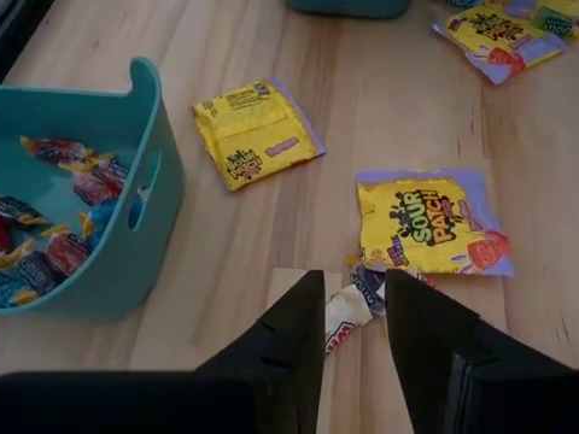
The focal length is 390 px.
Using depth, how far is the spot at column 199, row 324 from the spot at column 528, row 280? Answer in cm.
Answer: Close to 19.1 cm.
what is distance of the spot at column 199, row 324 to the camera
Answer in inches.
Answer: The camera is 8.9 in from the spot at column 199, row 324.
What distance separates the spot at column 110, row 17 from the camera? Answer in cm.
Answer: The spot at column 110, row 17 sits about 36.4 cm away.
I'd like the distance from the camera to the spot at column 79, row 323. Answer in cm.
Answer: It's about 23.3 cm away.
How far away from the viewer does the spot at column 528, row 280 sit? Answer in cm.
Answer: 21.6 cm.
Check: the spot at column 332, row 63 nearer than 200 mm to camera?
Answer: No.
